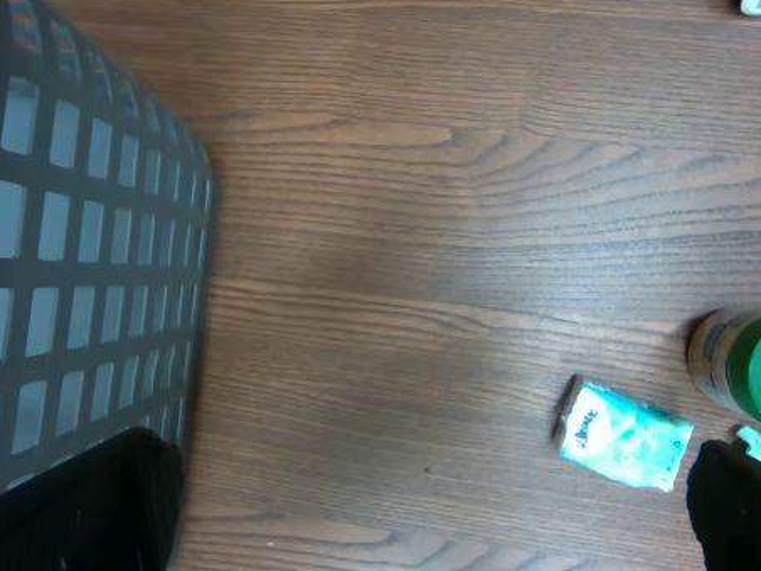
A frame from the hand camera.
State the lateral offset of the teal packet at <620, 437> with respect to the gripper tips. [cm]
Answer:
right: 12.0 cm
How much further along its pointing direction must the tool tip go to reach the level of the teal packet at <620, 437>? [cm]
Answer:
19.1 cm
